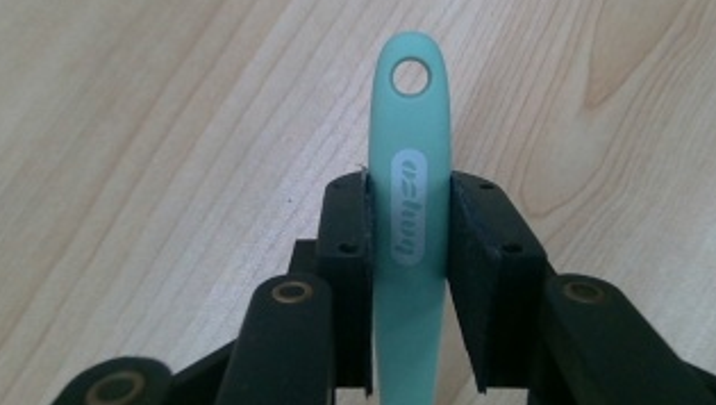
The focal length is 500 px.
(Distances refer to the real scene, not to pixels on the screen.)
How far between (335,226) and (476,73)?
0.352 feet

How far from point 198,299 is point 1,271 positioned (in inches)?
2.90

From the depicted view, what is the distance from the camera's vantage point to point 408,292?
0.328ft

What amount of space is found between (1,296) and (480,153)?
17.6 centimetres

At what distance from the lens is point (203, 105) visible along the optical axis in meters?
0.176

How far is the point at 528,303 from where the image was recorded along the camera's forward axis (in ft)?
0.253

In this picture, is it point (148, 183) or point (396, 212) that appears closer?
point (396, 212)

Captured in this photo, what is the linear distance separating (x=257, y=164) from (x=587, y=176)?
11.3cm

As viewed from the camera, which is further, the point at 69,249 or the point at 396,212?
the point at 69,249

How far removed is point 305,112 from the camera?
0.568ft

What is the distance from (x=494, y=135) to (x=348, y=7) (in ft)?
0.226

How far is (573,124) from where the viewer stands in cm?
16.6

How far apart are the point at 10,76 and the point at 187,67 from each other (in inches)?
2.68

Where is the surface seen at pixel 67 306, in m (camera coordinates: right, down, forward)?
(-0.102, 0.036, 0.174)

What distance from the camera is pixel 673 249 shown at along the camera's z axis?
16.1cm

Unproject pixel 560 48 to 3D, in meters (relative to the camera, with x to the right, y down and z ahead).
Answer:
(0.070, -0.053, 0.169)

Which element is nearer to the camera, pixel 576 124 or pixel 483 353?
pixel 483 353

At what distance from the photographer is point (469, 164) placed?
0.168 metres

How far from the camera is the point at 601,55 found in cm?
16.7

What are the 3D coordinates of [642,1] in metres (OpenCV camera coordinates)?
(0.099, -0.070, 0.167)

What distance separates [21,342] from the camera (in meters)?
0.174
